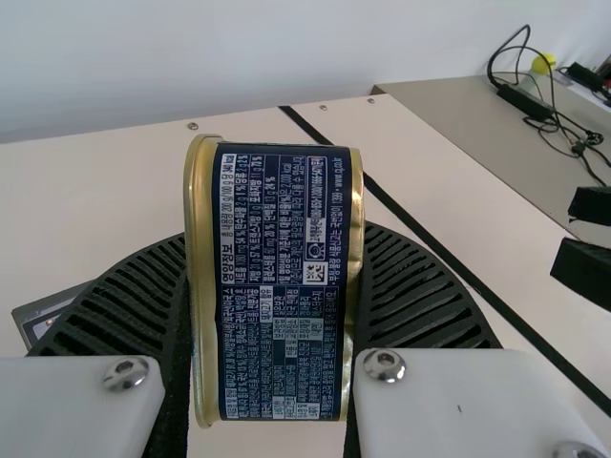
1. Reading this image like a line of English text, which would you reach first, the can near (274, 215) or the black strip near (582, 382)?
the can
2. Should the photographer's focus distance for the black strip near (582, 382) be set nearer or farther compared with that for the can near (274, 215)?
farther
3. Tap the black strip near (582, 382) on its left side, camera view. Does the black strip near (582, 382) end up closer or farther, relative to the can near (274, 215)?
farther
